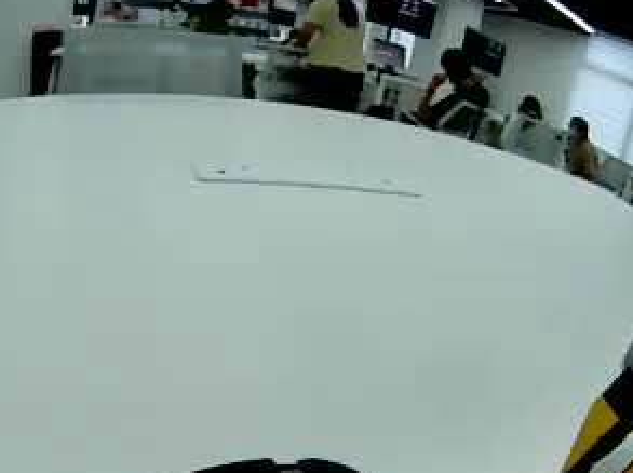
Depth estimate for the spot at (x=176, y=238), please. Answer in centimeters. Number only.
34.7
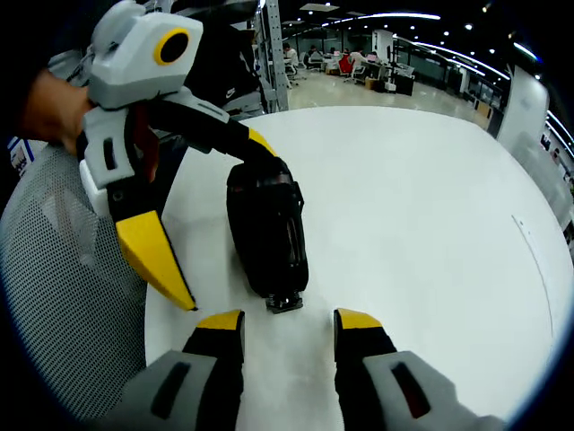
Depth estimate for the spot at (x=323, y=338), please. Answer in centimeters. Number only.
12.6
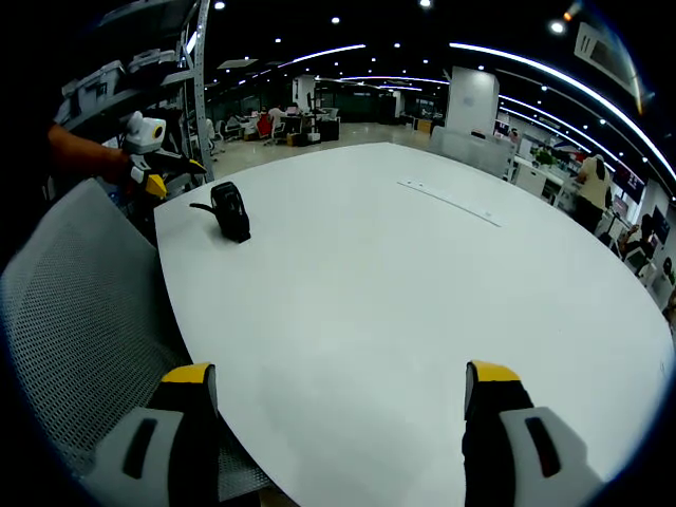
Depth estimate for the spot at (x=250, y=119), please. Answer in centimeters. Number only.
462.0
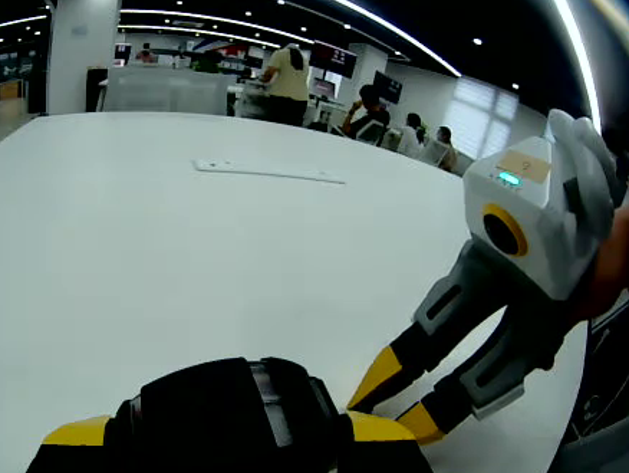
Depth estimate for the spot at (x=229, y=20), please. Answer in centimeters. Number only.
542.0
